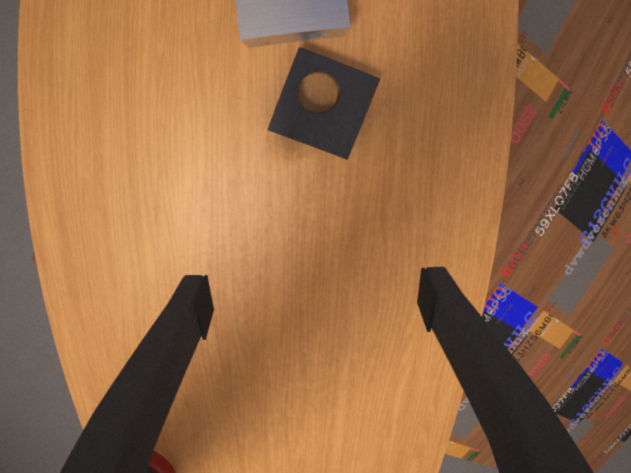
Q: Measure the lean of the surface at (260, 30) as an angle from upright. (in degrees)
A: roughly 90 degrees
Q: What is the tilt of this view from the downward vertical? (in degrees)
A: roughly 19 degrees
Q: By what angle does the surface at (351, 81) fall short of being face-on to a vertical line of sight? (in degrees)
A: roughly 0 degrees
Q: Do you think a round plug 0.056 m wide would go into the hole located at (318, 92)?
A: no
